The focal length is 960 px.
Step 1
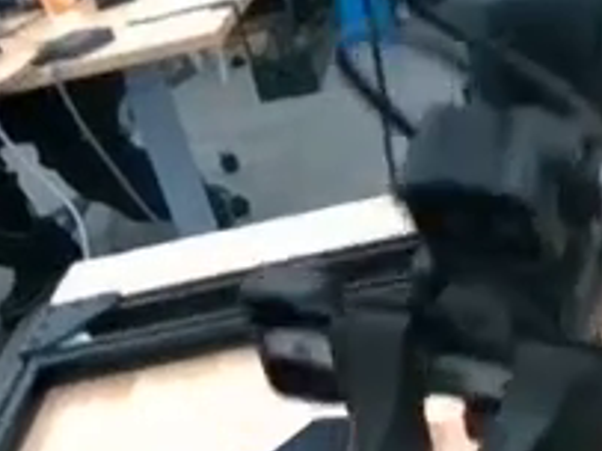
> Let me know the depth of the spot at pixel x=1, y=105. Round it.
Around 79 inches
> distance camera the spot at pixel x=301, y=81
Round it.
Around 76 inches
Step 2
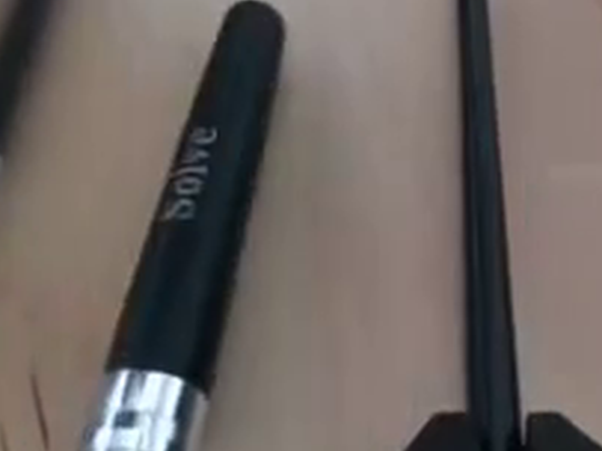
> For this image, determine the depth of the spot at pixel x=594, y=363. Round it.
Around 4 inches
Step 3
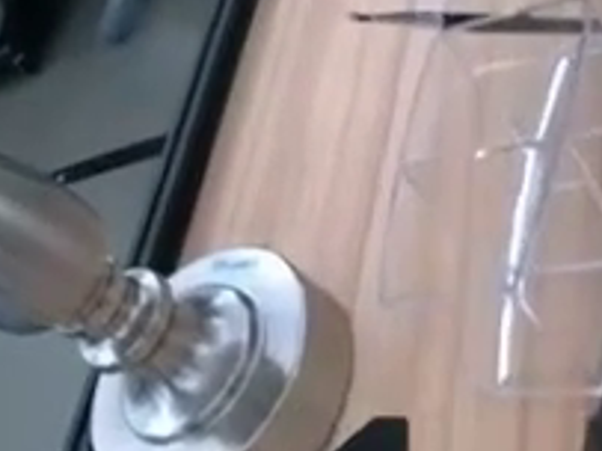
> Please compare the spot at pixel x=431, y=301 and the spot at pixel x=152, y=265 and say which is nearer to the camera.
The spot at pixel x=431, y=301
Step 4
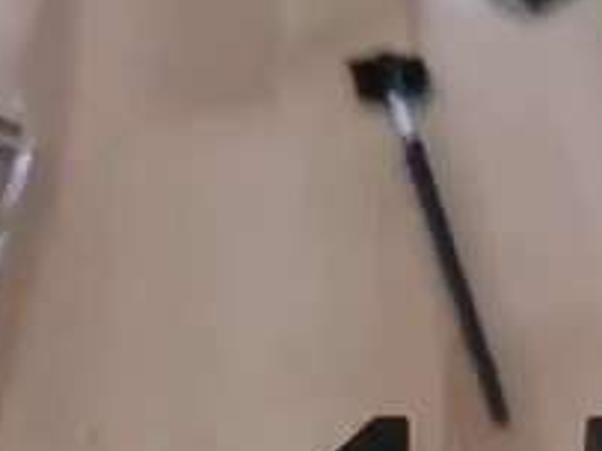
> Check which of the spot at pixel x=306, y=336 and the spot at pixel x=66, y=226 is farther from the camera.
The spot at pixel x=66, y=226
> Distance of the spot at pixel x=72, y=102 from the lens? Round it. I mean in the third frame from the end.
Around 5 inches
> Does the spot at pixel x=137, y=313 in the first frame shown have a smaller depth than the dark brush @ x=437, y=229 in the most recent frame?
No
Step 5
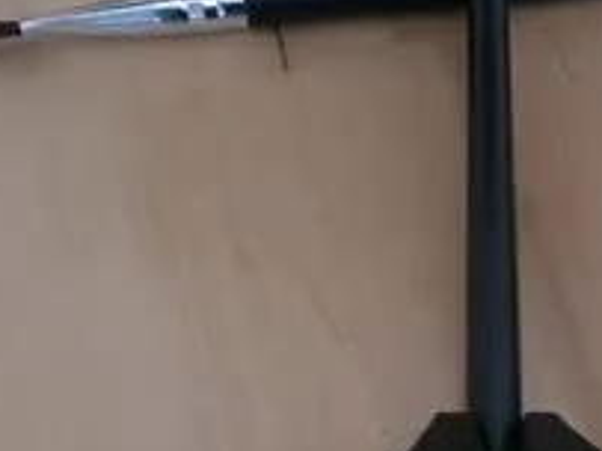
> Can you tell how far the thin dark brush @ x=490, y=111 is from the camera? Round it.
Around 4 inches
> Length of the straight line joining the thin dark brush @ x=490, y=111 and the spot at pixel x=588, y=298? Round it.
Around 1 inch
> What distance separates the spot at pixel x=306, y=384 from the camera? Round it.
Around 4 inches
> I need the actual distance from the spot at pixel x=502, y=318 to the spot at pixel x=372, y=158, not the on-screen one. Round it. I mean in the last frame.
Around 1 inch
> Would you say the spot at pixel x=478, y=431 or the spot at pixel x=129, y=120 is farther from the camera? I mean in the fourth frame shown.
The spot at pixel x=129, y=120
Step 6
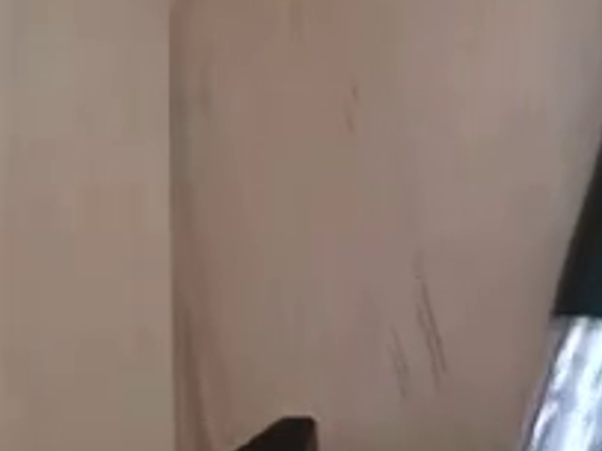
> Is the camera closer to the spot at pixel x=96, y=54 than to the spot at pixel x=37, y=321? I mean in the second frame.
No
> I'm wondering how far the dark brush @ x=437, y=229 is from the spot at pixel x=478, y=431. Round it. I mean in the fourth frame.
Around 3 inches
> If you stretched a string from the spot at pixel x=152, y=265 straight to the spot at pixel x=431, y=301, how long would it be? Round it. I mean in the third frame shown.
Around 7 inches
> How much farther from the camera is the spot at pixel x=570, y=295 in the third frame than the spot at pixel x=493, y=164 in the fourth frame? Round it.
3 inches
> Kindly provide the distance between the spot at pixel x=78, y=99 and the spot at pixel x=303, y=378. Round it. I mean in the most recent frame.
Around 2 inches
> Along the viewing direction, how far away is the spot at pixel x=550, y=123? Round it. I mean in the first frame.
Around 11 inches
